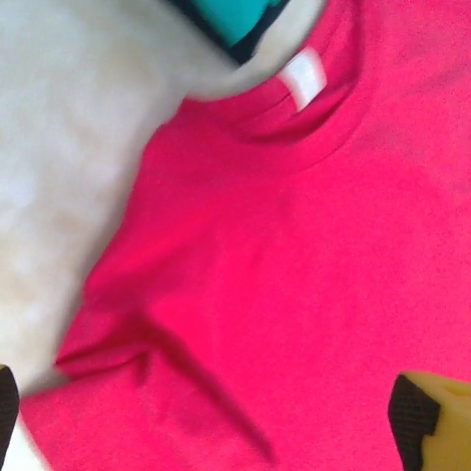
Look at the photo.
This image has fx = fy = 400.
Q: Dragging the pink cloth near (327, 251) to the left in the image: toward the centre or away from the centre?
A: toward the centre
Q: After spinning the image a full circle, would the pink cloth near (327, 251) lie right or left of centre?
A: right
